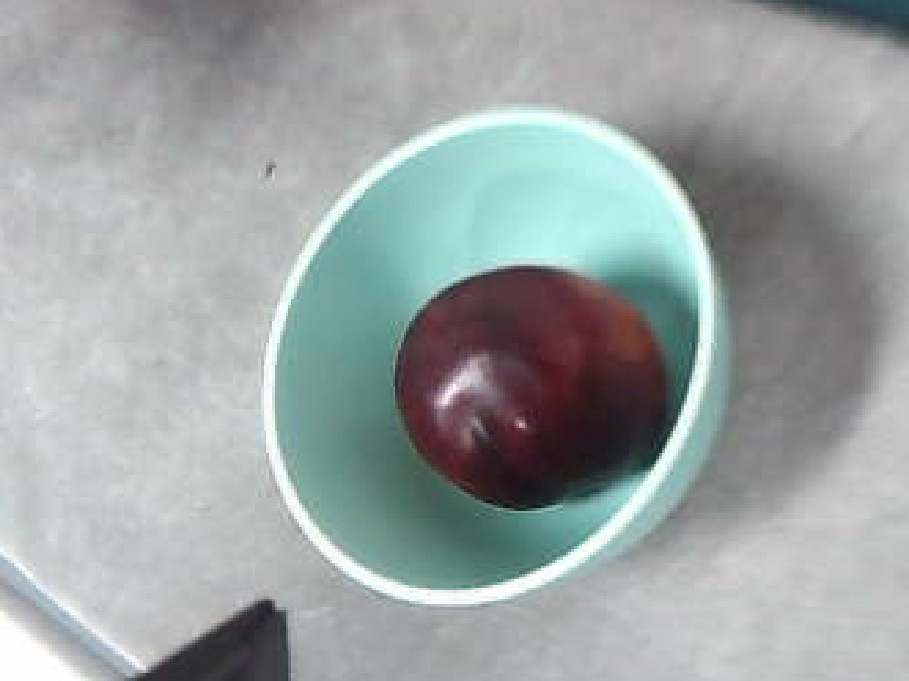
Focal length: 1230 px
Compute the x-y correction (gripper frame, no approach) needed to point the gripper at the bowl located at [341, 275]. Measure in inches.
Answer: 2.9 inches left, 1.1 inches down.
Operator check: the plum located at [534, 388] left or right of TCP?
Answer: Left.
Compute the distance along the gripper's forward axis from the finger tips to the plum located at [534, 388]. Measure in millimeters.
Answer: 151 millimeters.
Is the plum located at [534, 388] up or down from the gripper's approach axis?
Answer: Down.
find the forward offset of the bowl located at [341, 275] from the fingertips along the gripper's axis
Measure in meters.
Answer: 0.199 meters.
